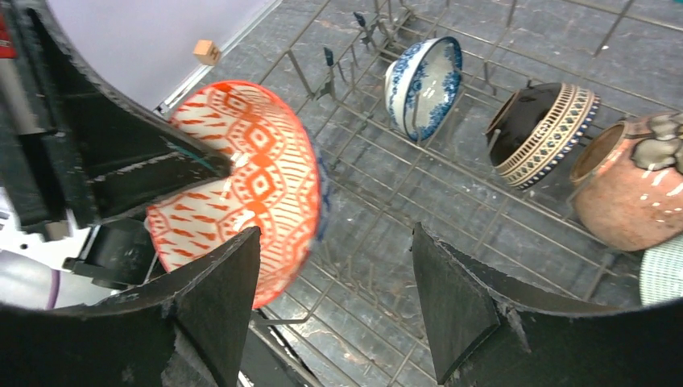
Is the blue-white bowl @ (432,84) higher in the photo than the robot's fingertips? Yes.
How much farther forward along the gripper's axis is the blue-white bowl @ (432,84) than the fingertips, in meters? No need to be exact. 0.30 m.
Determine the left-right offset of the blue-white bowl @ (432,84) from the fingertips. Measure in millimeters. 118 mm to the right, approximately.
